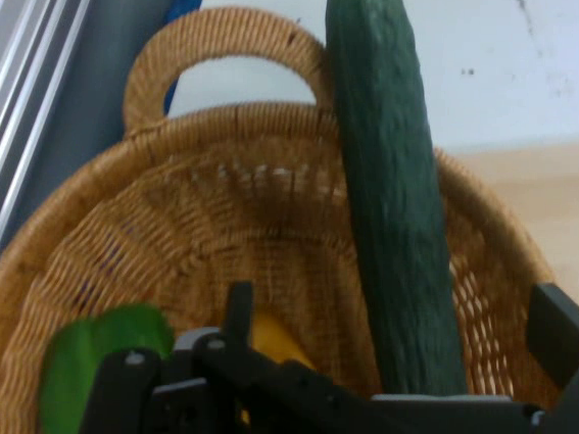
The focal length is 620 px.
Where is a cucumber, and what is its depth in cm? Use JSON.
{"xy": [389, 158], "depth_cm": 24.1}
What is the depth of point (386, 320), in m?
0.243
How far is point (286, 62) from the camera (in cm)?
27.0
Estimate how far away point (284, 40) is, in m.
0.267
